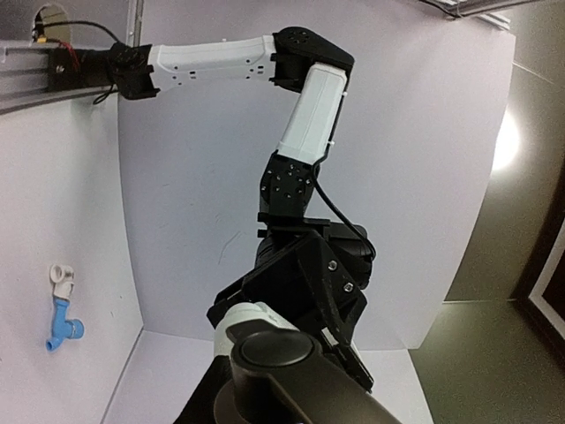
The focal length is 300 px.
far object the spot at (369,302) vs the spot at (265,346)	The spot at (369,302)
the spot at (455,412) minus the spot at (196,77) depth	32.1 cm
distance between the spot at (131,209) and the spot at (369,302)	72.5 cm
the spot at (254,189) depth estimate	71.8 cm
depth reading for the spot at (131,150)	67.2 cm
line length the spot at (254,189) to the spot at (131,150)	31.9 cm
depth at the spot at (131,209)	73.7 cm
